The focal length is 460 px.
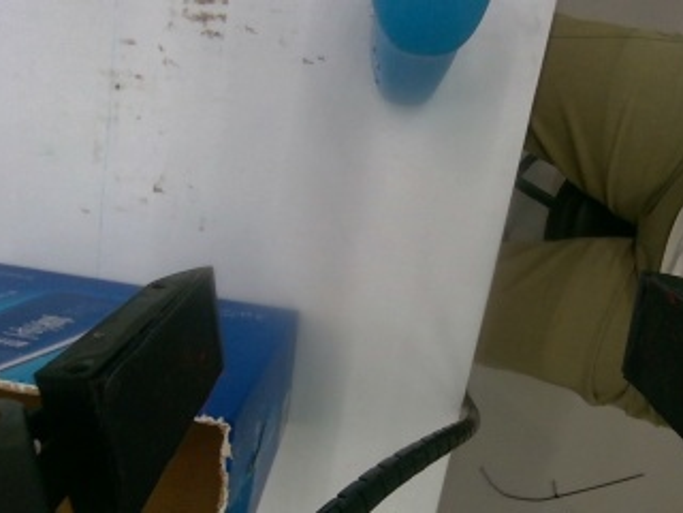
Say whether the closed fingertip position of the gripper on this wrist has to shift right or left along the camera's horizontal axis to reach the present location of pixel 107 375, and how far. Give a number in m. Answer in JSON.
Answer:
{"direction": "left", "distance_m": 0.050}

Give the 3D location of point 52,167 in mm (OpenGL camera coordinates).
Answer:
(-214, 66, -359)

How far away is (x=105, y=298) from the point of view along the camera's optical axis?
32.5 centimetres

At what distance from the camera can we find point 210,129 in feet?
1.132

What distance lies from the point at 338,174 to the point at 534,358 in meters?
0.303

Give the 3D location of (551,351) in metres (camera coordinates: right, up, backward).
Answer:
(0.222, -0.100, -0.473)

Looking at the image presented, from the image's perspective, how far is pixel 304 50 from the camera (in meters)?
0.330

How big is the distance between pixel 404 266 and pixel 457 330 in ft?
0.215

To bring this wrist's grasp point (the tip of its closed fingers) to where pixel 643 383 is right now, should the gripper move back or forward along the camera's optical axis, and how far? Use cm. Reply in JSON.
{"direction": "back", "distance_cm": 2.5}

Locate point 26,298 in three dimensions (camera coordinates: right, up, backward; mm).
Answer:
(-193, -26, -298)

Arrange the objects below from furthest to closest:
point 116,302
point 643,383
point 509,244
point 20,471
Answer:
point 509,244 > point 116,302 > point 643,383 > point 20,471

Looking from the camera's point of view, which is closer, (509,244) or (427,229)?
(427,229)

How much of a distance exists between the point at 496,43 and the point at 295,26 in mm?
142

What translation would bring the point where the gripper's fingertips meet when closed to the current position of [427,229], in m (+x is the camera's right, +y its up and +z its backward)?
(0.047, 0.028, -0.231)

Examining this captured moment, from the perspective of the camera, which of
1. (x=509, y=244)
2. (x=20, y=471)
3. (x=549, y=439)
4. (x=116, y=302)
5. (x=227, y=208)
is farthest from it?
(x=549, y=439)

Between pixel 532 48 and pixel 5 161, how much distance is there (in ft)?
1.292

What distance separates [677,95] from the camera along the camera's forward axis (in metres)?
0.410

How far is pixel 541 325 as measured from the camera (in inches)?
18.57

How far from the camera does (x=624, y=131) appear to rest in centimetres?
43.1

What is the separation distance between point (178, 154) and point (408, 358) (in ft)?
0.760

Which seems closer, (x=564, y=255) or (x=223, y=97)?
(x=223, y=97)

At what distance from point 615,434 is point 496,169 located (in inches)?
38.11

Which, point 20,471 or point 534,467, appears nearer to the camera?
point 20,471

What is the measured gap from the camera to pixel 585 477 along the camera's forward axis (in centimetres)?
102.7

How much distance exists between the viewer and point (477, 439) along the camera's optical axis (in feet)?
3.371

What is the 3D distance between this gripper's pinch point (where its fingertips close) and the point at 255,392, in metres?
0.153

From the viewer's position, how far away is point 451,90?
32.7 centimetres
